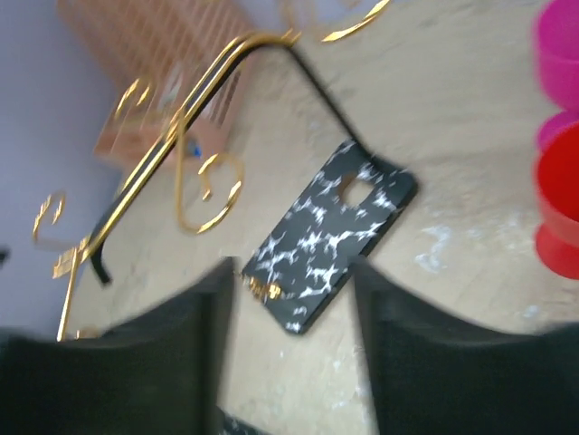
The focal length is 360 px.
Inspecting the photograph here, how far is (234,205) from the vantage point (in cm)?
62.8

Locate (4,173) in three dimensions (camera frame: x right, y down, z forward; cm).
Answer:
(-59.5, -10.0, 71.8)

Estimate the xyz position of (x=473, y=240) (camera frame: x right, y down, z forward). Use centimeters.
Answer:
(20.3, 2.1, 40.4)

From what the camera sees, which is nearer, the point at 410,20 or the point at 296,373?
the point at 296,373

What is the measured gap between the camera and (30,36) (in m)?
0.743

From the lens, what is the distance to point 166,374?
0.205ft

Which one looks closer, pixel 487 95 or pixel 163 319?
pixel 163 319

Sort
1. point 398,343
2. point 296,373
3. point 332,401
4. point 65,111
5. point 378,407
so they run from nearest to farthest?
point 398,343
point 378,407
point 332,401
point 296,373
point 65,111

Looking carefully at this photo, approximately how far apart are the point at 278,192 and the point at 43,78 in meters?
0.613

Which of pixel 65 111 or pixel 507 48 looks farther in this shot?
pixel 65 111

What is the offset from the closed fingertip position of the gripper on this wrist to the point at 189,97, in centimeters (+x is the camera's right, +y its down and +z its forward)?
(-8.6, -11.8, 14.0)

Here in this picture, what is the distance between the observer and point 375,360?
0.096 meters

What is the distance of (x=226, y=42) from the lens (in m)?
0.690

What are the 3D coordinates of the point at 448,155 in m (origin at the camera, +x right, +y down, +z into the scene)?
(0.197, -0.086, 0.456)

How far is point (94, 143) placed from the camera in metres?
0.860

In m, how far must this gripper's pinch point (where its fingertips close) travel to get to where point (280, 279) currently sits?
0.355

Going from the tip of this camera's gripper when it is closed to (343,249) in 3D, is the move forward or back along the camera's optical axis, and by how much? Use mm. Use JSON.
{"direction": "forward", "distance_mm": 315}

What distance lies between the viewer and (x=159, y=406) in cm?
6.4

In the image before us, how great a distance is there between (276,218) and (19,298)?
609 millimetres

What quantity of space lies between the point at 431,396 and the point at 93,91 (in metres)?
1.007

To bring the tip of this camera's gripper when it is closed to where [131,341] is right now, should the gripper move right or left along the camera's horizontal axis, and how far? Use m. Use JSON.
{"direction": "left", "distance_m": 0.028}

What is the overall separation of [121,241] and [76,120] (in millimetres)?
314

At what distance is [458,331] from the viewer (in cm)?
7.1

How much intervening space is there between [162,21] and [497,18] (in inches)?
22.41

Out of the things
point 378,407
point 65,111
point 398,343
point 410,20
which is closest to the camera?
point 398,343

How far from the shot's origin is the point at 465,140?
0.451 metres

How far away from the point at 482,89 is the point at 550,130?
0.105 m
